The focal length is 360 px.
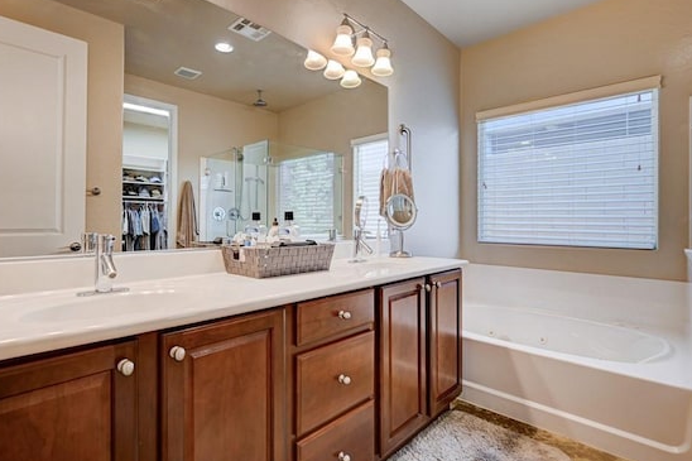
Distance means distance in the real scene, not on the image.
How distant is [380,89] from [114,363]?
2.18 meters

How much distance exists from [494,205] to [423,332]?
182 centimetres

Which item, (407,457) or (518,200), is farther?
(518,200)

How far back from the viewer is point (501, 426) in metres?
2.01

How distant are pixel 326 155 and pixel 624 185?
83.3 inches

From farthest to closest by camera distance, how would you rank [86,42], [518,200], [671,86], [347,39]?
[518,200]
[671,86]
[347,39]
[86,42]

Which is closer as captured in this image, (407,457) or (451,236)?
(407,457)

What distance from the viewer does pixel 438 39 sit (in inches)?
118

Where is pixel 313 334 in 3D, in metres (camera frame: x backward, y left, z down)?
(-1.21, 0.11, 0.34)

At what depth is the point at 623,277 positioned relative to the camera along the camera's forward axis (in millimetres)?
2613

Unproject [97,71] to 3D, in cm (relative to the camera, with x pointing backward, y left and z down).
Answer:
(-119, 86, -55)

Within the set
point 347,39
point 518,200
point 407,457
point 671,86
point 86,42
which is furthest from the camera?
point 518,200

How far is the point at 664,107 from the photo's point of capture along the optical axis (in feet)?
8.06

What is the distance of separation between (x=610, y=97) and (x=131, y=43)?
2981 mm

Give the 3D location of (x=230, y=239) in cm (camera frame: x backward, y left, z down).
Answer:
(-156, 51, 4)

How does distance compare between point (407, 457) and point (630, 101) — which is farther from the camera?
point (630, 101)

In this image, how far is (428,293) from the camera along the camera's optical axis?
1.80 meters

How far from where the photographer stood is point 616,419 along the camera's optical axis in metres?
1.81

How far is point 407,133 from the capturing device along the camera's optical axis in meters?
2.61

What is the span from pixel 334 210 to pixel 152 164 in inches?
41.8

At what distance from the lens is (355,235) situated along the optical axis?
2190 millimetres

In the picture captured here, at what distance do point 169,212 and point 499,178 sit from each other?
2690 mm

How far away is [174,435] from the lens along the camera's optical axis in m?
0.85
